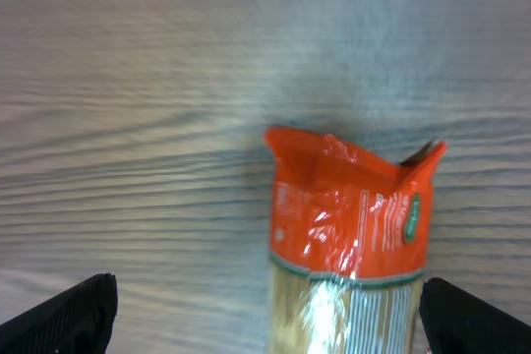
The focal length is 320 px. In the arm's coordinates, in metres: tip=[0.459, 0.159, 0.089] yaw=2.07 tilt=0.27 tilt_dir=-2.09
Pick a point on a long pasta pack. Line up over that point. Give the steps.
Long pasta pack: pixel (349, 217)
Going straight down, the gripper lands at: (288, 222)
Offset right in the image ~ 0.028 m
Offset up in the image ~ 0.007 m
Image right, in the arm's axes = (cos(yaw), sin(yaw)) = (cos(2.07), sin(2.07)) = (-0.479, 0.878)
Image up, in the arm's axes = (-sin(yaw), cos(yaw)) = (-0.878, -0.479)
Move = offset right * image right + offset up * image up = 0.028 * (-0.479, 0.878) + 0.007 * (-0.878, -0.479) = (-0.020, 0.021) m
New position = tip + move = (0.459, 0.159) + (-0.020, 0.021) = (0.439, 0.180) m
Distance to move = sqrt((-0.020)**2 + 0.021**2) = 0.029 m
Already lined up (within 0.02 m)? 0.029 >= 0.02, so no
